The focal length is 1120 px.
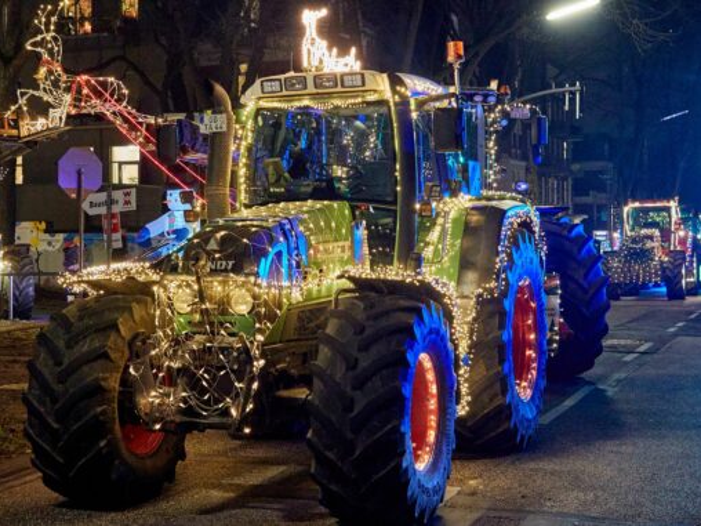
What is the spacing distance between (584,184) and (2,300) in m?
54.4

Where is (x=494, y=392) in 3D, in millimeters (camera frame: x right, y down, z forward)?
(1233, 1109, 9603)

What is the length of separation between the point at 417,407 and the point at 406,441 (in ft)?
3.02

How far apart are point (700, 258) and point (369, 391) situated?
31.9 m

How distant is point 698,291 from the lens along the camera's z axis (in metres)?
36.5

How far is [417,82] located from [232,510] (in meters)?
4.28

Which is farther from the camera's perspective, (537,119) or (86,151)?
(86,151)

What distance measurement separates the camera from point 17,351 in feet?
58.4

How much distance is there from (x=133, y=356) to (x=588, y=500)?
3.48 meters

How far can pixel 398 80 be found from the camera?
9.73m

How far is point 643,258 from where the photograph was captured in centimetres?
3274

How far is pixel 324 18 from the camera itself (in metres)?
32.8

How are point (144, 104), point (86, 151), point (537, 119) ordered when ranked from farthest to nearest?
point (144, 104) → point (86, 151) → point (537, 119)

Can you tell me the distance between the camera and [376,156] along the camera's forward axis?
9733mm

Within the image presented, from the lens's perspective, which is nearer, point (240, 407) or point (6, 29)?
point (240, 407)

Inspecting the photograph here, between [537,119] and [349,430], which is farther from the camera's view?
[537,119]

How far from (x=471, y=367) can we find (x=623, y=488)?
174cm

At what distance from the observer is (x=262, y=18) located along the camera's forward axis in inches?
1098

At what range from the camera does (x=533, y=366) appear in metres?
11.3

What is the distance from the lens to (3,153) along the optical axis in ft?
75.5

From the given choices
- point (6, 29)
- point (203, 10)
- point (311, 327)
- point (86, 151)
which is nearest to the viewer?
point (311, 327)

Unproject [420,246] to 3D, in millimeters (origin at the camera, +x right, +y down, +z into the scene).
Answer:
(616, -146, 9935)

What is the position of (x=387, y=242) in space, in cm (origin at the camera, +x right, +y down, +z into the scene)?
(32, -18, 977)
